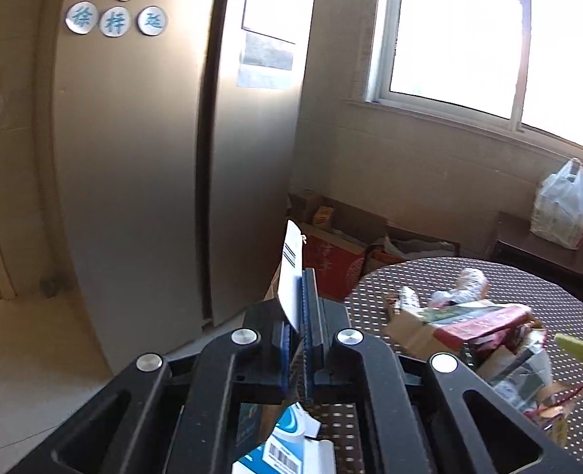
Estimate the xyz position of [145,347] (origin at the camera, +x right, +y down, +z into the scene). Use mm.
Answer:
(-493, 385, 904)

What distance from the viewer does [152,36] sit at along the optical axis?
510 millimetres

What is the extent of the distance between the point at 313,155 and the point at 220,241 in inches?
30.70

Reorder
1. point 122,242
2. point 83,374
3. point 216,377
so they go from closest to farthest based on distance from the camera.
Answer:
point 216,377
point 122,242
point 83,374

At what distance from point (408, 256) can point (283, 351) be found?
1.19 m

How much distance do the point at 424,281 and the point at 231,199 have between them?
708 millimetres

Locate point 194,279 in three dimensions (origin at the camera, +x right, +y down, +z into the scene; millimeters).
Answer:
(-327, 146, 990)

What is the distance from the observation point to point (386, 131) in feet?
4.25

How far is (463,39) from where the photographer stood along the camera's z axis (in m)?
1.04

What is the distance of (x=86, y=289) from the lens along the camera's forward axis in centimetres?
66.1

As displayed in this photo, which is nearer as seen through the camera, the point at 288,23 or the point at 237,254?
the point at 288,23

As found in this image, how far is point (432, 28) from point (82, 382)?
2.11 metres

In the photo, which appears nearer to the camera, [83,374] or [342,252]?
[83,374]

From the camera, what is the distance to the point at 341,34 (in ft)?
4.08

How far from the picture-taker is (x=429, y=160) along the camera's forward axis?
1222 millimetres

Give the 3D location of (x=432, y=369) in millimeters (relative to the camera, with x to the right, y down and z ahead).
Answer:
(37, 36, 69)

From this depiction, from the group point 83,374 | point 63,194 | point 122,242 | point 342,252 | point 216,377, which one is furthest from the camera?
point 342,252

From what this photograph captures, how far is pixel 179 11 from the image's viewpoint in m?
0.52

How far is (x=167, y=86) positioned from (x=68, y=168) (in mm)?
301

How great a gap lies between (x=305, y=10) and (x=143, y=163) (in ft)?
2.58

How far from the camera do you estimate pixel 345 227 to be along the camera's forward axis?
5.186 ft

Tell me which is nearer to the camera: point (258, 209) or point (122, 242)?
point (122, 242)

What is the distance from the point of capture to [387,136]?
1.30 metres
